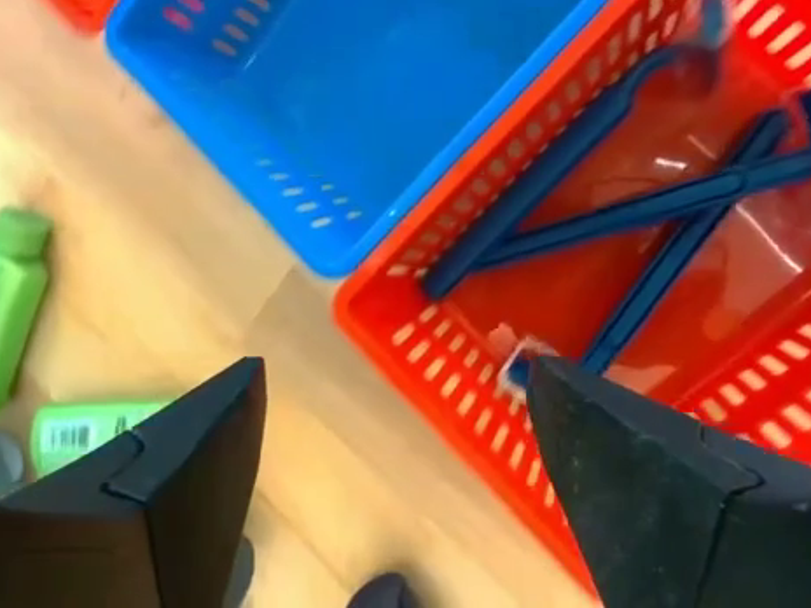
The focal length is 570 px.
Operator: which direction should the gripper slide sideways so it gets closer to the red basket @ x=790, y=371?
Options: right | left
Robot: right
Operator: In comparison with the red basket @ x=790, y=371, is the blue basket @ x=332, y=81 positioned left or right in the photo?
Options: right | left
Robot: left
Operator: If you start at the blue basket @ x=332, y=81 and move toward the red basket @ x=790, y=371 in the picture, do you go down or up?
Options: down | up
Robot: down
